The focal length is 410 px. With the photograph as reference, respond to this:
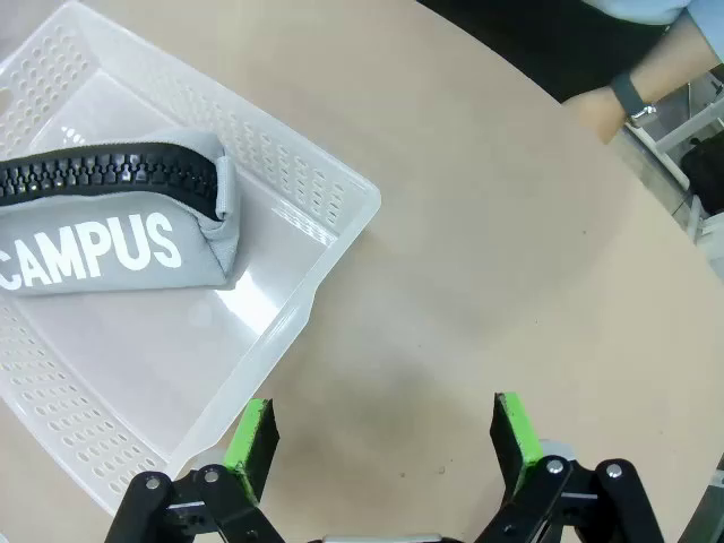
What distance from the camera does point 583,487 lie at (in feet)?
0.31

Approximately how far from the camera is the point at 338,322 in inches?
10.07

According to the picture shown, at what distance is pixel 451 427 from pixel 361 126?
8.61 inches

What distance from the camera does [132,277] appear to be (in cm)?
22.4

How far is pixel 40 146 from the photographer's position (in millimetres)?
251

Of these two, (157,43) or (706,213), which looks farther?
(706,213)

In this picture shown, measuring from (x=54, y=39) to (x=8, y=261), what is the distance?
0.17m

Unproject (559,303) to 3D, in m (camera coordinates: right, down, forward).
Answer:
(0.145, 0.018, 0.276)

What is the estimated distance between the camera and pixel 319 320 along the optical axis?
25.5 cm

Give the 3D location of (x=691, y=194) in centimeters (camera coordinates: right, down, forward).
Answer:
(122.9, -31.7, 113.8)

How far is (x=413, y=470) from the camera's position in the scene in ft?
0.80

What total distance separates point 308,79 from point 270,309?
176 mm

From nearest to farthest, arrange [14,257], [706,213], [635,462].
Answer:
1. [14,257]
2. [635,462]
3. [706,213]

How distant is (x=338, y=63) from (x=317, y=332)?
207mm

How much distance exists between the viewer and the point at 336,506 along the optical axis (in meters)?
0.23

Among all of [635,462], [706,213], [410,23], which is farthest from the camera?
[706,213]

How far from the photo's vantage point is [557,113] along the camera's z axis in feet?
1.01

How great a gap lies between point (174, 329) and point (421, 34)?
0.30 meters

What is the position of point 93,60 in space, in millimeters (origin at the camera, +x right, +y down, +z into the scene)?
(-225, -183, 253)

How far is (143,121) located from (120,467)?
0.793 feet

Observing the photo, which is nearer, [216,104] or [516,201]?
[216,104]

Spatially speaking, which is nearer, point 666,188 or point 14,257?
point 14,257

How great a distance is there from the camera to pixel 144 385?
0.764 ft
